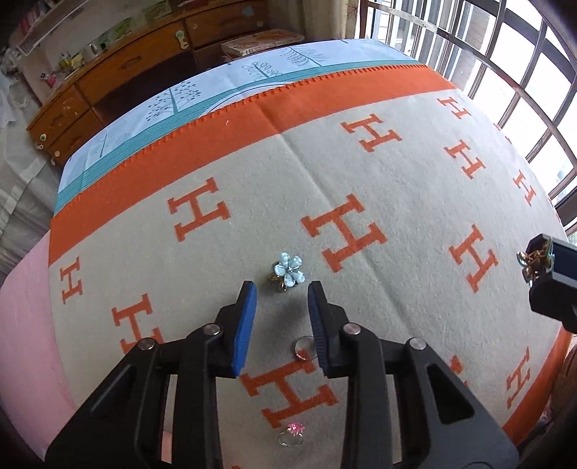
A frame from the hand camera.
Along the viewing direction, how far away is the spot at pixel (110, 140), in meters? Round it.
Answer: 0.23m
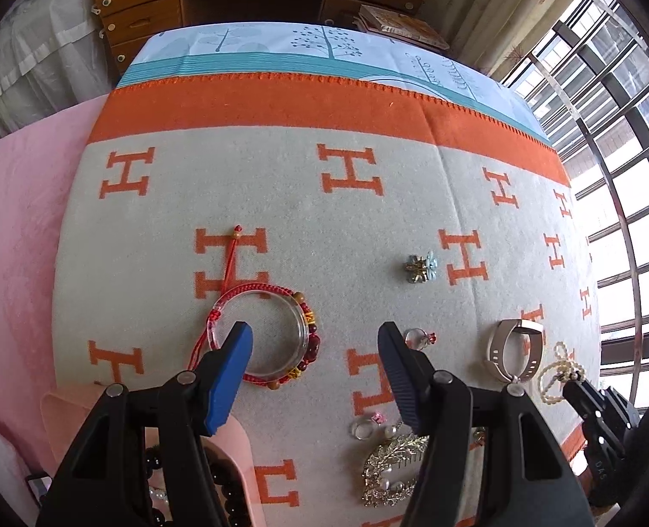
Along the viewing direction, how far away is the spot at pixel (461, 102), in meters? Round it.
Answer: 0.25m
